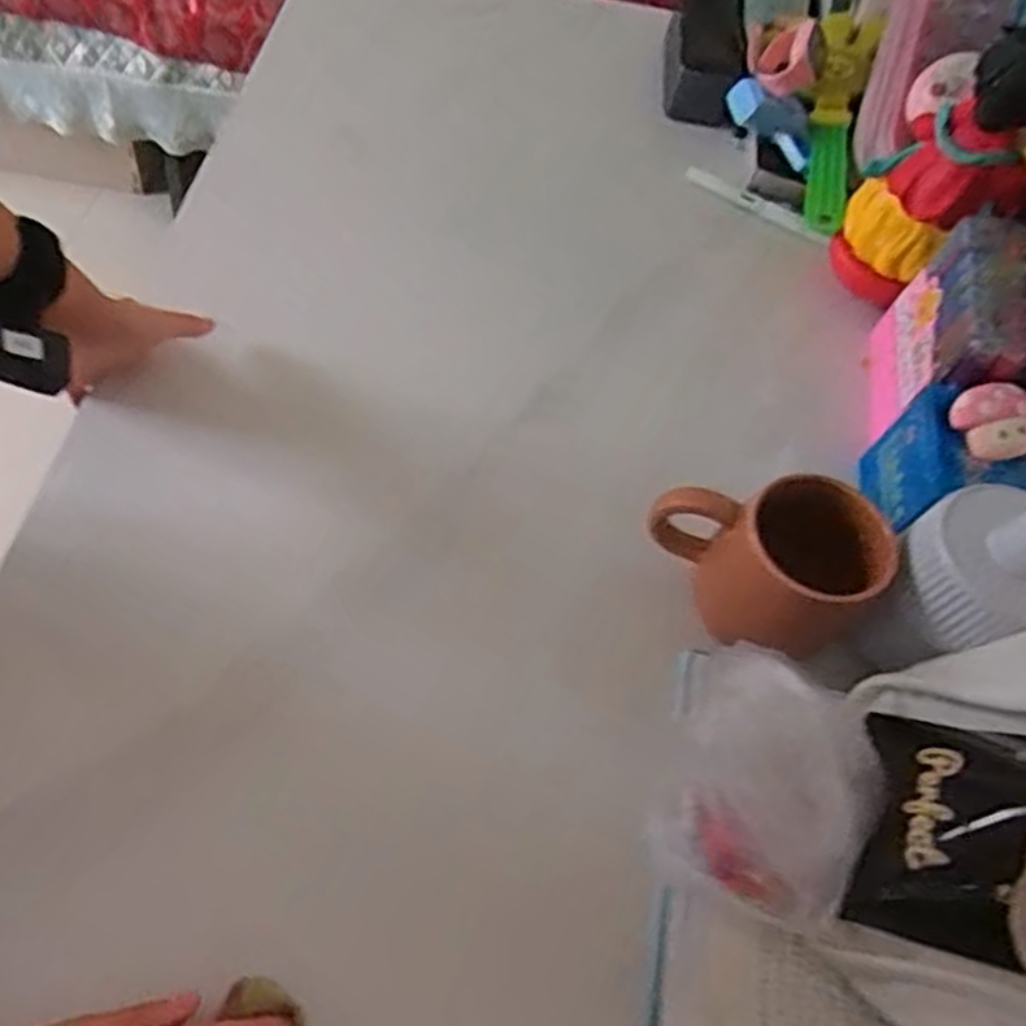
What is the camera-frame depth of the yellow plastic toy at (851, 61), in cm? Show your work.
Opposite edges: (852, 14), (824, 121)
Actual size across the view ≈ 9.4 cm
Size in pixels = √((852 - 824)² + (121 - 14)²) = 111 px
Focal length ≈ 890 px
Depth = focal length × actual size / size in pixels = 890 × 9.4 / 111 = 75.4 cm
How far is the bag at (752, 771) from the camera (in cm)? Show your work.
Opposite edges: (790, 664), (738, 900)
Actual size across the view ≈ 12.6 cm
Size in pixels = √((790 - 738)² + (900 - 664)²) = 242 px
Depth = focal length × actual size / size in pixels = 890 × 12.6 / 242 = 46.3 cm
